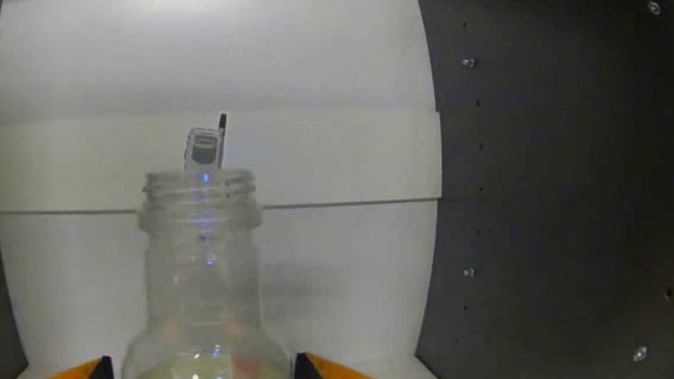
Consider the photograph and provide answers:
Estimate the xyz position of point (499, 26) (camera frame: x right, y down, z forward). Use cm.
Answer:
(10.3, -10.3, 18.8)

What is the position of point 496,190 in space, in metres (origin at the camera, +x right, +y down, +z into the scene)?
(0.097, 0.000, 0.213)

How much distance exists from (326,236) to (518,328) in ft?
0.476

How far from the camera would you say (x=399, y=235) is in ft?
0.895

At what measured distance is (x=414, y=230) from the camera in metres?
0.276

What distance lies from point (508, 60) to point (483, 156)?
6.7 centimetres

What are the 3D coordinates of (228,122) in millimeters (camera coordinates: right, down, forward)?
(-69, -50, 235)

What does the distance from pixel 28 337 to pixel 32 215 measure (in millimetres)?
115

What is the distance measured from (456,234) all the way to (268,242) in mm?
129

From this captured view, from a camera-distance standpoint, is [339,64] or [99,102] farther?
[339,64]

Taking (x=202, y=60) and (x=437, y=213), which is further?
(x=437, y=213)

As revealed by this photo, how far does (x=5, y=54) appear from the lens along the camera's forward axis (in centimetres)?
18.2

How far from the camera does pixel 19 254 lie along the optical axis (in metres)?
0.192

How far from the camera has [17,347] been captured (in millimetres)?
191

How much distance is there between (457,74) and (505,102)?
2.13 inches

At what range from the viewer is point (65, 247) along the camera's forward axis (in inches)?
8.03

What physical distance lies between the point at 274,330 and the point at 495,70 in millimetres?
241

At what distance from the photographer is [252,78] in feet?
0.786

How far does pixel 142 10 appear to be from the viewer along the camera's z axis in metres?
0.216

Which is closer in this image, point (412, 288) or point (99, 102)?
point (99, 102)

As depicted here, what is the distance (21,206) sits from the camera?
192 millimetres
